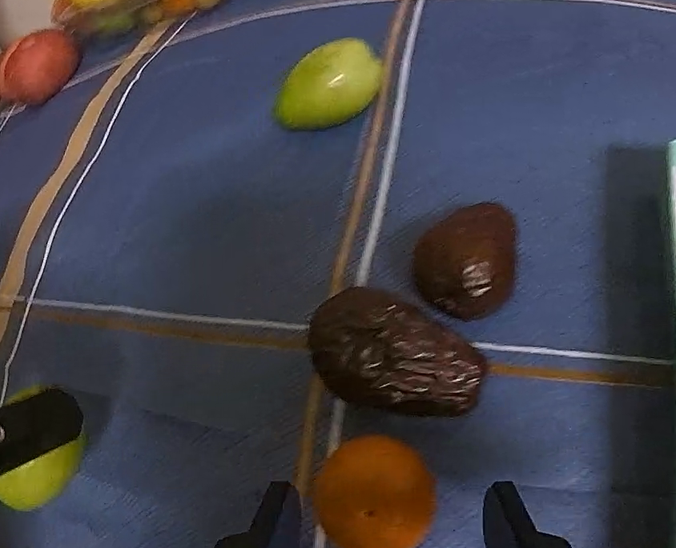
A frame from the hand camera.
Estimate the real-world distance between pixel (26, 513) and pixel (255, 86). No need to be exact.
Answer:
26 centimeters
Estimate the real-world distance between pixel (335, 2) and pixel (336, 154). No need to be exact.
Answer:
15 centimeters
Estimate the real-world distance between pixel (247, 117) and pixel (312, 388). No need to be exact.
Answer:
16 centimeters
How far into the scene is pixel (26, 513), counting from the camera? No need to be exact.
Answer:
18 centimeters
How far is pixel (312, 388) from me, looking through this camera? No need to be exact.
Answer:
17 centimeters
Say the depth of pixel (503, 126). No need to be exact.
Answer:
20 centimeters
What's the z-distance of pixel (335, 2) from the camera? No need to be exact.
Answer:
30 centimeters
